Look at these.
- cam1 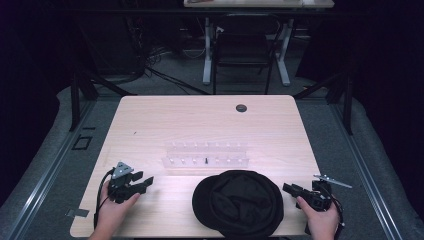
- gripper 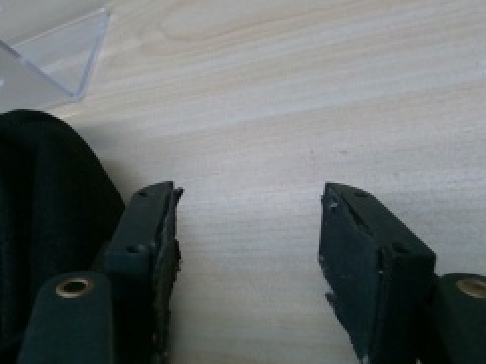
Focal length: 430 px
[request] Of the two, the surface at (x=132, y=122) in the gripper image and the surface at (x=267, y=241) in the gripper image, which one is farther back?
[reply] the surface at (x=132, y=122) in the gripper image
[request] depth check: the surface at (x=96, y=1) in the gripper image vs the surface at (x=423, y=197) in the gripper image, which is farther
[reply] the surface at (x=96, y=1) in the gripper image
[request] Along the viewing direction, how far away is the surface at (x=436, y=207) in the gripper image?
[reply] approximately 122 mm
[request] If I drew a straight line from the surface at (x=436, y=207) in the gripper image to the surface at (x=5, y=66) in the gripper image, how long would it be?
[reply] approximately 195 mm
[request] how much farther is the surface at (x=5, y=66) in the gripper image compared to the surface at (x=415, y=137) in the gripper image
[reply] approximately 67 mm
